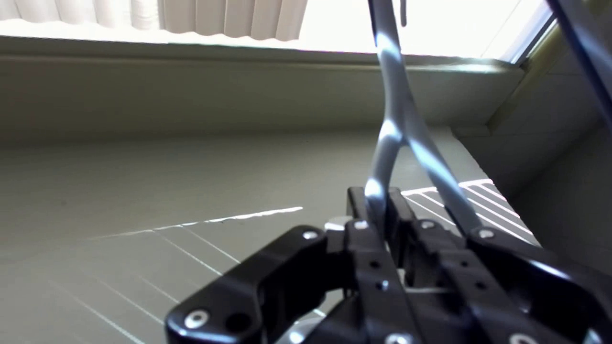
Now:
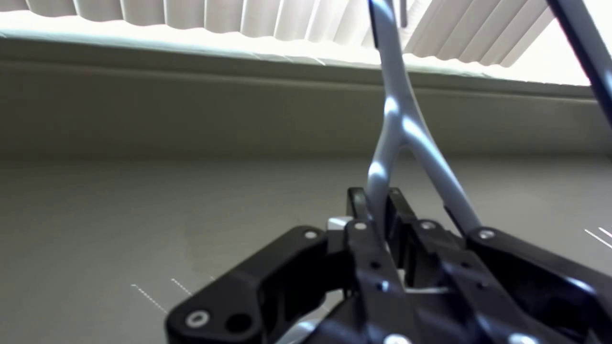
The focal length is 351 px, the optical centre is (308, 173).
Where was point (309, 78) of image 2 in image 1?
[45, 56]
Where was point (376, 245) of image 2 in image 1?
on the gripper
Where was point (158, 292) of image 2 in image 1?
out of view
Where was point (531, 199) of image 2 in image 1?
[352, 170]
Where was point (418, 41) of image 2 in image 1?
[158, 14]
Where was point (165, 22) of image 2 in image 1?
out of view
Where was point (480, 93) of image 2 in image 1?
[263, 66]
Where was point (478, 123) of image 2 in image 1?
[282, 99]
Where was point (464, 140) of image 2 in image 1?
[278, 117]
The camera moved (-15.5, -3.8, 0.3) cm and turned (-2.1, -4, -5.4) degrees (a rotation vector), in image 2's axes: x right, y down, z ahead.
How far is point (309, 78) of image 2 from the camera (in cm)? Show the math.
Same point in image 1: (45, 56)
Lens distortion: small
Without the rotation = (45, 56) rotated by (2.1, 4, 5.4) degrees = (90, 25)
Parallax in x = 90 - 309 = -219 px
Pixels from centre = 90 - 308 = -218 px
Depth = (focal length * move right - pixels from centre * move ahead) / parallax = (351 * (-15.5) - (-218) * 0.3) / (-219) = (-5440.5 - (-65.4)) / (-219) = -5375.1 / (-219) = 24.5 cm
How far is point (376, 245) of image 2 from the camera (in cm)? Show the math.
Same point in image 1: it moves with the camera, so can't triangulate
Depth ≈ 11.0 cm
